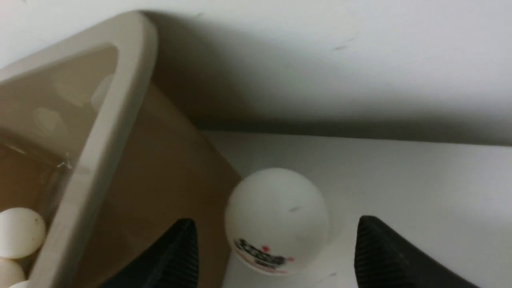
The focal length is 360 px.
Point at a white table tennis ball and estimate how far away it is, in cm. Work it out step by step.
Pixel: (22, 222)
Opposite edges: (22, 207), (22, 257)
Apparent span = 257 − 207 = 50 px
Real span ≈ 3.6 cm
Depth = focal length × real span / apparent span = 360 × 3.6 / 50 = 25.9 cm
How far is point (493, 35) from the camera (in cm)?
8.8
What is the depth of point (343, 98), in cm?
14.2
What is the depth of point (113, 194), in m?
0.11
